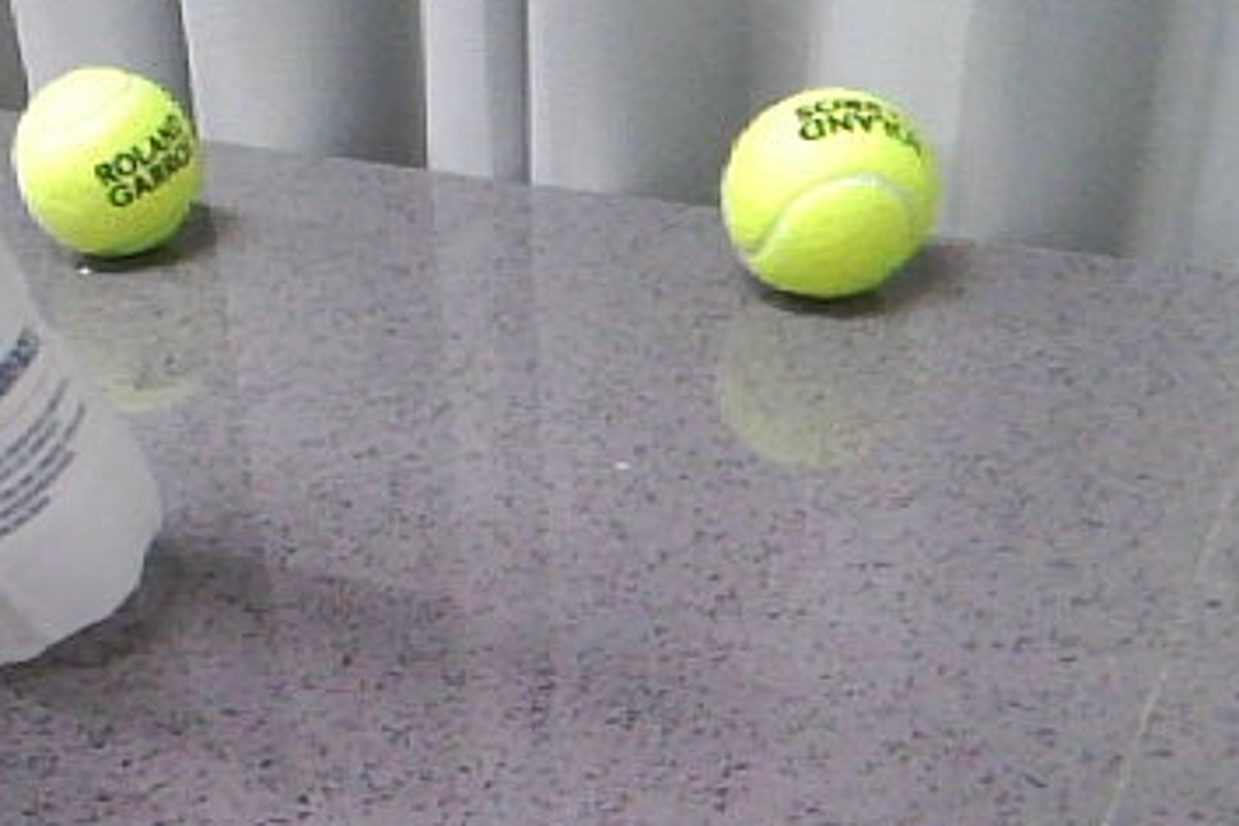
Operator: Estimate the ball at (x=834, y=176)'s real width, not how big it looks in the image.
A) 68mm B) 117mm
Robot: A) 68mm
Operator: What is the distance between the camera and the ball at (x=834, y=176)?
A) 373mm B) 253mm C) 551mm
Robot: C) 551mm
